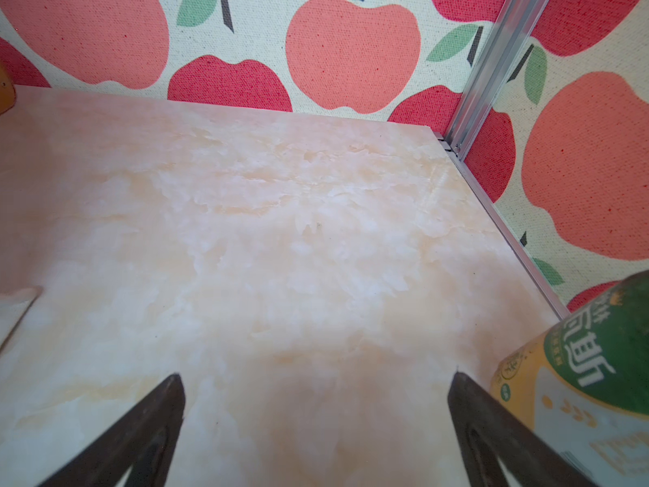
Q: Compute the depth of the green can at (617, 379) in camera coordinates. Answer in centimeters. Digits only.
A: 10.8
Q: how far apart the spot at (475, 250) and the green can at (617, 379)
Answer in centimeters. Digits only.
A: 15.8
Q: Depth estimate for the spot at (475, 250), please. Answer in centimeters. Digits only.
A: 25.8
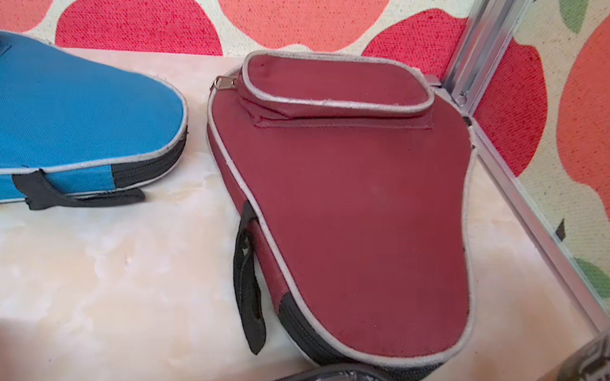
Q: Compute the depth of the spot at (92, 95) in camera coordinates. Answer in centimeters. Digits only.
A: 26.4
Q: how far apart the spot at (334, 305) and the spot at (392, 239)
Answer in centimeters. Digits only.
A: 5.6
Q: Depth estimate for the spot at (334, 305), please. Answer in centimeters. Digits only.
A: 19.1
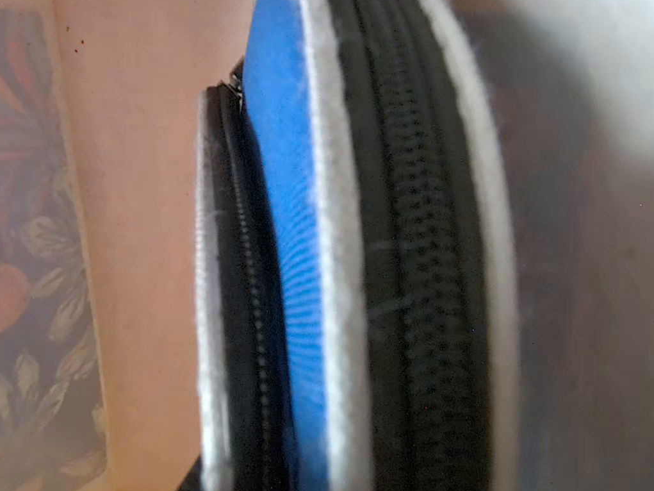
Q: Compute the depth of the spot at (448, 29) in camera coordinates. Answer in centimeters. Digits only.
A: 5.8
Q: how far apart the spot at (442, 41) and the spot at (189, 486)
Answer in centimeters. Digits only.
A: 8.1
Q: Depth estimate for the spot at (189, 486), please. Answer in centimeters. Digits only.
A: 7.9
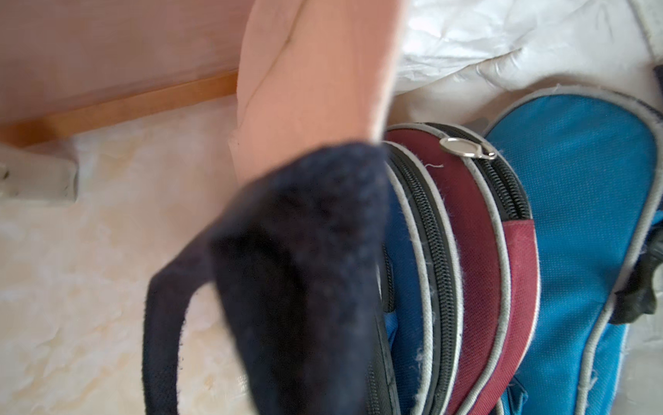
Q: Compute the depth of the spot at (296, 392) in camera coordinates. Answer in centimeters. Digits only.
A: 6.5
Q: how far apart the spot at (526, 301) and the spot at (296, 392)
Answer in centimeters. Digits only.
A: 11.6
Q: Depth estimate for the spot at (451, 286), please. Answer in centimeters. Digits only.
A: 11.8
